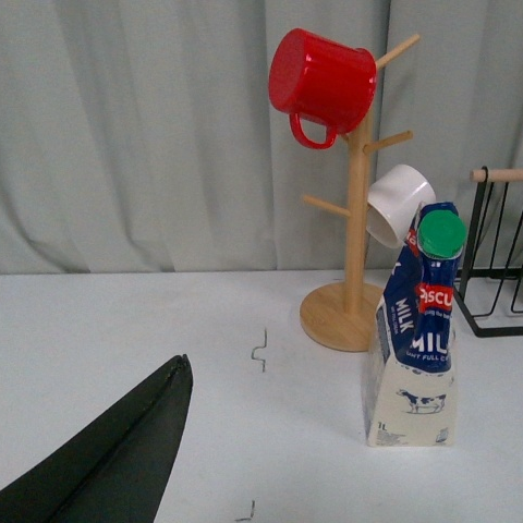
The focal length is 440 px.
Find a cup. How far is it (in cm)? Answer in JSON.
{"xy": [323, 81], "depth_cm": 33.8}
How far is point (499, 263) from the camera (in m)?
0.60
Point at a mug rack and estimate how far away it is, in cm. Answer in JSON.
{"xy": [501, 302], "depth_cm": 55.6}
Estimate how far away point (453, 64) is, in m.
0.45
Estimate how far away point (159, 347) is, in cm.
49.0
